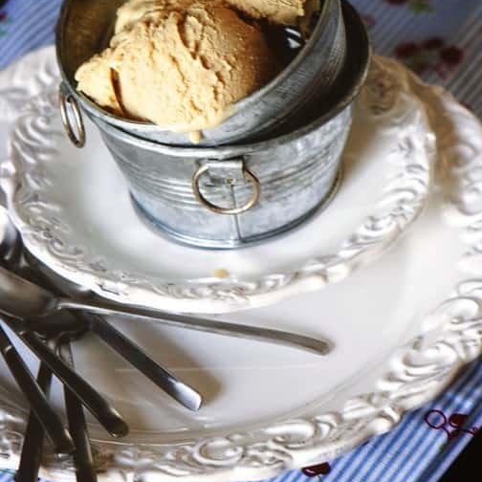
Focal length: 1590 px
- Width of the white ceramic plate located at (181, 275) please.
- Around 191mm.
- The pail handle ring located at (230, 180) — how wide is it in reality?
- Around 30mm.
